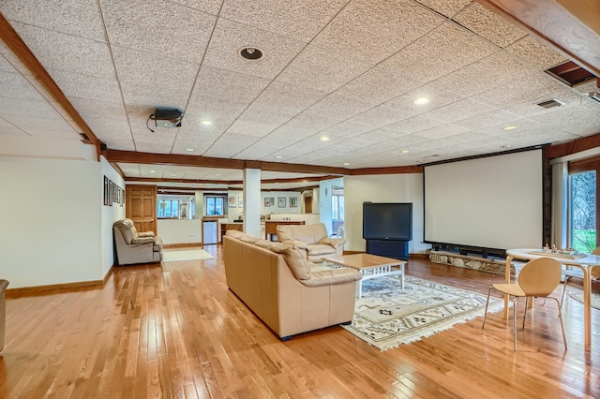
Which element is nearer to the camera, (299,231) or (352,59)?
(352,59)

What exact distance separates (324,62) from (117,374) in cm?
287

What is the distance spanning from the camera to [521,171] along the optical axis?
17.8 ft

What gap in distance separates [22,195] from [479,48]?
19.9 feet

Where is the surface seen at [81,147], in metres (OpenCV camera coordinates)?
(-3.27, -0.78, 4.37)

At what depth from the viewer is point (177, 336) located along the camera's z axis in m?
2.93

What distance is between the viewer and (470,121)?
3.69 meters

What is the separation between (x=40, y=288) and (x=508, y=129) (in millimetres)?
7314

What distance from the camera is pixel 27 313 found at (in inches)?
141

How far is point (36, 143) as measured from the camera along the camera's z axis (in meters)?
4.16

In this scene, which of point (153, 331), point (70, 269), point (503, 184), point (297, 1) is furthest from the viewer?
point (503, 184)

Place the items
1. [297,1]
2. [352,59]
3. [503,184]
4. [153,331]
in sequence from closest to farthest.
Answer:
[297,1]
[352,59]
[153,331]
[503,184]

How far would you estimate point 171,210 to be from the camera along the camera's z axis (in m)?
16.0

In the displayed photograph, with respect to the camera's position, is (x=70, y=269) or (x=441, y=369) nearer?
(x=441, y=369)

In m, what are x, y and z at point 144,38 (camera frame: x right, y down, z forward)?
(-0.99, -1.02, 1.86)

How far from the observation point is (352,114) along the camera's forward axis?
344 centimetres

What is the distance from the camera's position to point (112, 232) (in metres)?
6.45

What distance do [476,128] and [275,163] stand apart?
14.2 feet

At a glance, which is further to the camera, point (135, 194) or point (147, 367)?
point (135, 194)

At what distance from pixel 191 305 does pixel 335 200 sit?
11010 millimetres

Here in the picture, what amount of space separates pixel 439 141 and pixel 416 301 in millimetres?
2607

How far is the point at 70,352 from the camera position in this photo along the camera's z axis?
2.61m

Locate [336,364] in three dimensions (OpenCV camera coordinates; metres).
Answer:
(0.30, 1.35, 2.39)
